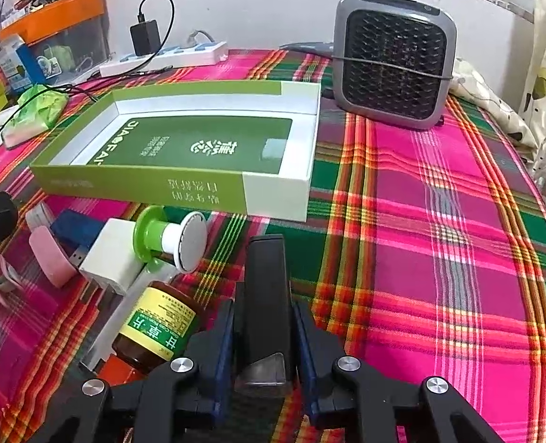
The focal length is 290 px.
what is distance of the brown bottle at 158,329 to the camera ~10.5 centimetres
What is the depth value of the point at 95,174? ~18.2 centimetres
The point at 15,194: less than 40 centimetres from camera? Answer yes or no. yes
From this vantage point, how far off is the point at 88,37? ~52.0 centimetres
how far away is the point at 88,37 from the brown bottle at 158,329 ~77.9 centimetres
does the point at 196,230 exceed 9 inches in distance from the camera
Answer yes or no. no
